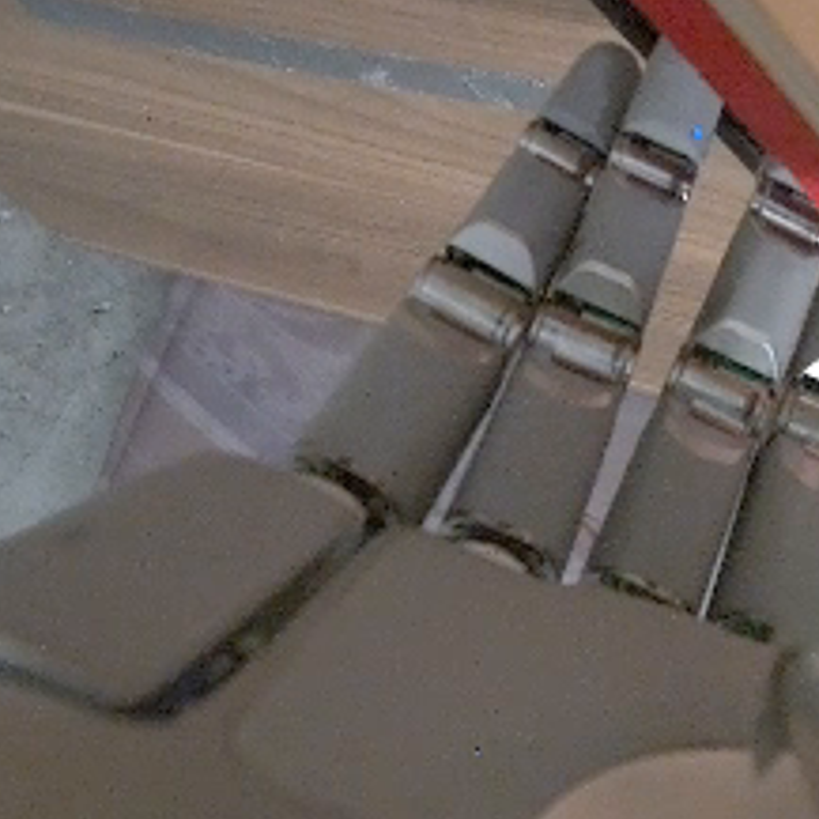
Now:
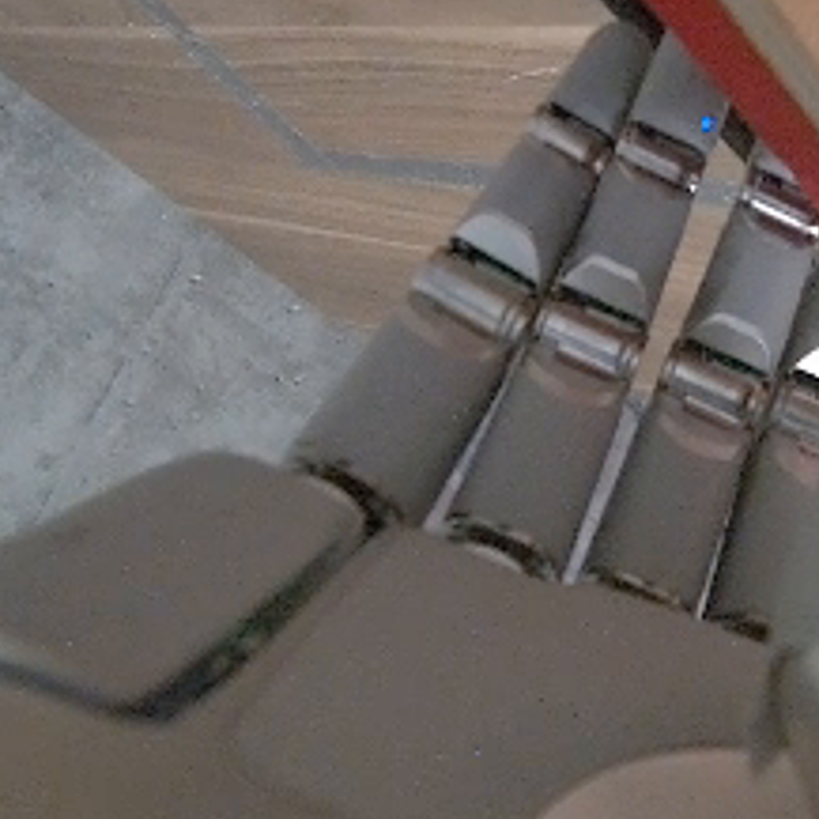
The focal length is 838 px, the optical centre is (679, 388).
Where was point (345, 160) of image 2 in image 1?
[88, 13]
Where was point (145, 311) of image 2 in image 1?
out of view
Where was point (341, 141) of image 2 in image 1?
out of view
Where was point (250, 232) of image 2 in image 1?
out of view
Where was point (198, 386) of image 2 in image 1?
out of view
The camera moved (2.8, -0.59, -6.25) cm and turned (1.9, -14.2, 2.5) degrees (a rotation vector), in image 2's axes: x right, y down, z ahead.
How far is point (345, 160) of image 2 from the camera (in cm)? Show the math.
Same point in image 1: (88, 13)
Lens distortion: small, but non-square pixels can throw off triangulation
Depth by eye ≈ 46.2 cm
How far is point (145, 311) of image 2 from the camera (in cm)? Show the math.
Same point in image 1: out of view, so can't triangulate
Depth by eye ≈ 63.0 cm
